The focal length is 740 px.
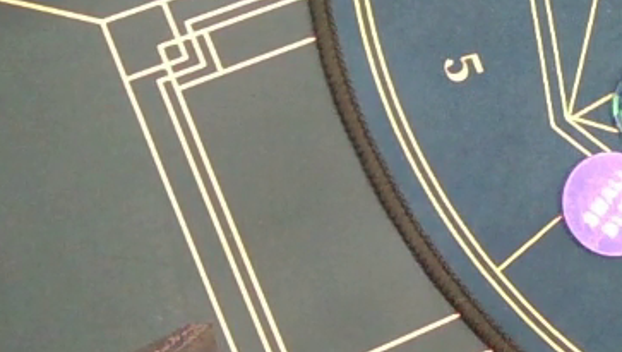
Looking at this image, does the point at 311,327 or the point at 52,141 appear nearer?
the point at 311,327

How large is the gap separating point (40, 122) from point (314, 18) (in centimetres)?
12.4

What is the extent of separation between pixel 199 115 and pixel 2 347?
4.87 inches

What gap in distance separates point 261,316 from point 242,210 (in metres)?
0.046

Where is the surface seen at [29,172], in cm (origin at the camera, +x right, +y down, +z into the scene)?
(-11.5, -0.1, 34.1)

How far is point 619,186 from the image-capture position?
31.2 centimetres

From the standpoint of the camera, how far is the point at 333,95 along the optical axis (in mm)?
336

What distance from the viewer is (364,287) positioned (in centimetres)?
32.1

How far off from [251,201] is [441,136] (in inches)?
3.45

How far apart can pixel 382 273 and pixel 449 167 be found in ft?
0.182

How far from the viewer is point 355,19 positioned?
338 mm

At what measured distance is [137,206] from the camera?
335 mm

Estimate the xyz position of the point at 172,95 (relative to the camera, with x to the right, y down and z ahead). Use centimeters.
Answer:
(-5.8, -3.4, 34.2)

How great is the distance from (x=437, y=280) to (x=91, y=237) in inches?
5.79

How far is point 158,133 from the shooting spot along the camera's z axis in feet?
1.115

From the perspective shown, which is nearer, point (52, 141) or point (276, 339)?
point (276, 339)

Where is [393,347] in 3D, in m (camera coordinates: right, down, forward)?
(0.035, 0.074, 0.316)

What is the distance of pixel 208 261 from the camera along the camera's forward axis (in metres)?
0.329

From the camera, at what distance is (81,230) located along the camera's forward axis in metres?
0.335

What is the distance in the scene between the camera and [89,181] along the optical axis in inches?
13.33
